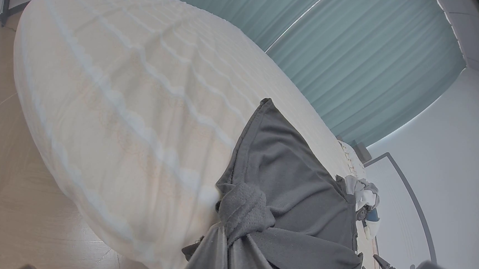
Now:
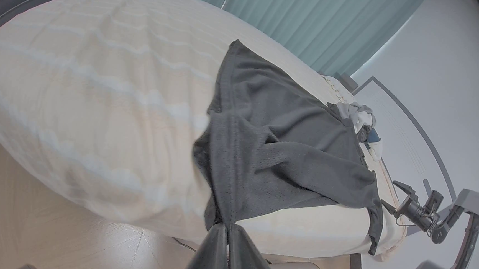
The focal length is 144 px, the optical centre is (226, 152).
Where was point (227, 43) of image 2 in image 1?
[259, 98]
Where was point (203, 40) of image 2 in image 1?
[238, 91]
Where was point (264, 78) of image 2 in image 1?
[282, 147]
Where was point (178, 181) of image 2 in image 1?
[167, 247]
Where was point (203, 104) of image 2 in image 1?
[214, 175]
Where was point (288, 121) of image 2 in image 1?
[291, 202]
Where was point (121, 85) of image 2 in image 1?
[143, 129]
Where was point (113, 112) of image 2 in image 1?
[127, 159]
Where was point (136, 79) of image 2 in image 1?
[159, 128]
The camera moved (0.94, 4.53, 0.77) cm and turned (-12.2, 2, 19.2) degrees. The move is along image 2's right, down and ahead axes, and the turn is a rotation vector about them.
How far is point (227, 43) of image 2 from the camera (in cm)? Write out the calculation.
In image 1: (259, 98)
Lens distortion: too large to triangulate
Estimated depth ≈ 31.6 cm
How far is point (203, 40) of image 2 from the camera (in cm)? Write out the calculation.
In image 1: (238, 91)
Lens distortion: too large to triangulate
Estimated depth ≈ 25.6 cm
